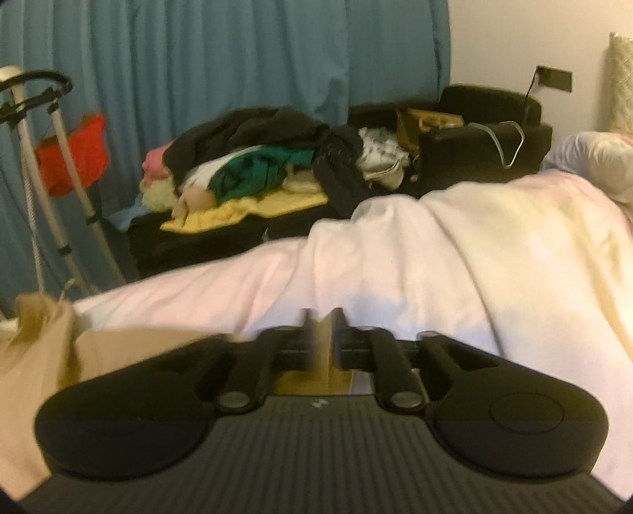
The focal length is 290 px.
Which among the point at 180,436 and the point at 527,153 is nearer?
the point at 180,436

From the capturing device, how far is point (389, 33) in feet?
3.550

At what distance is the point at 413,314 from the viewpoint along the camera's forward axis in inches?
6.73

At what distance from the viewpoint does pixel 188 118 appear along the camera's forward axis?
101.9cm

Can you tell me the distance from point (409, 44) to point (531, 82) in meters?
0.611

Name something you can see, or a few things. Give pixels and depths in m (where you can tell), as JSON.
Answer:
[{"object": "cover", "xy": [475, 257], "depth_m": 0.207}, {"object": "shirt", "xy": [36, 356]}]

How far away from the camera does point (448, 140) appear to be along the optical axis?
2.230ft

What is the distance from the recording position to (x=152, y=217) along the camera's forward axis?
828 mm

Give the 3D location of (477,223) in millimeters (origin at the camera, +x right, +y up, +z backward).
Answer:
(143, 21, -243)

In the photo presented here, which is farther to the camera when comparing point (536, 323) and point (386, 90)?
point (386, 90)

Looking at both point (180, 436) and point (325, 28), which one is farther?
point (325, 28)

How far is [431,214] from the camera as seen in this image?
0.269 metres

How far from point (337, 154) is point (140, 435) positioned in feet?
2.705

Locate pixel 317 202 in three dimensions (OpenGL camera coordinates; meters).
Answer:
(-0.011, 0.119, -0.787)

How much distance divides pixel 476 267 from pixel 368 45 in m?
1.284

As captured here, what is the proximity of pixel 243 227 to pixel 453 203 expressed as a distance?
539mm

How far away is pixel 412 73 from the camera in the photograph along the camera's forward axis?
1230mm

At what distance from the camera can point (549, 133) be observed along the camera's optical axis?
795mm
